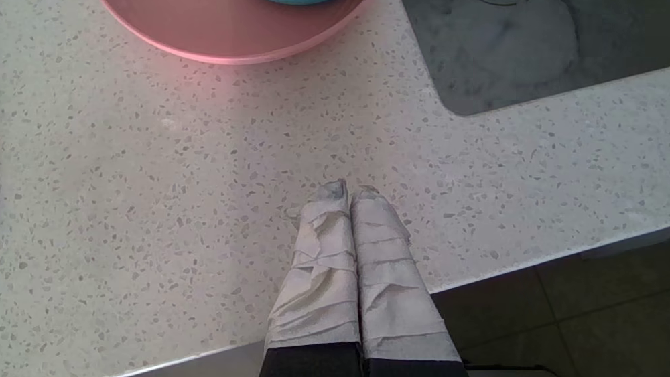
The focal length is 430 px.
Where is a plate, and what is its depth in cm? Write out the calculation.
Pixel: (208, 27)
Opposite edges: (115, 18), (354, 18)
Size in pixels = 354 - 115 = 239 px
Physical size ~ 14.7 cm
Distance = focal length * physical size / size in pixels = 430 * 14.7 / 239 = 26.4 cm
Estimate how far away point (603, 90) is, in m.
0.28
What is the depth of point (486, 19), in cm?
29.4
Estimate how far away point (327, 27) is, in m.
0.27
